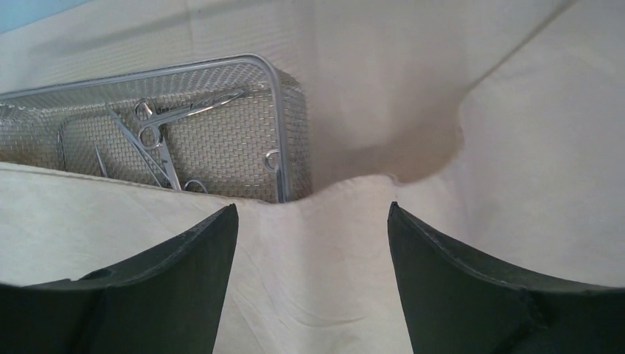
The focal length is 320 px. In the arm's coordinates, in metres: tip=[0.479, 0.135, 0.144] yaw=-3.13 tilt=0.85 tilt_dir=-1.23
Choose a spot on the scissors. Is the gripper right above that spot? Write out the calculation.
Scissors: at (215, 101)
Where the gripper would land: (362, 183)
Offset right in the picture ≈ -0.142 m
Offset up in the picture ≈ 0.073 m
Picture right, in the arm's axes = (cos(yaw), sin(yaw)) = (cos(-3.13), sin(-3.13)) = (-1.000, -0.012)
Picture up, in the arm's axes = (-sin(yaw), cos(yaw)) = (0.012, -1.000)
Move = offset right * picture right + offset up * picture up = -0.142 * (-1.000, -0.012) + 0.073 * (0.012, -1.000) = (0.143, -0.071) m
Goal = tip + move = (0.479, 0.135) + (0.143, -0.071) = (0.622, 0.064) m
Distance to move = sqrt(0.143^2 + (-0.071)^2) = 0.160 m
Lined up (within 0.02 m)? 0.160 >= 0.02, so no
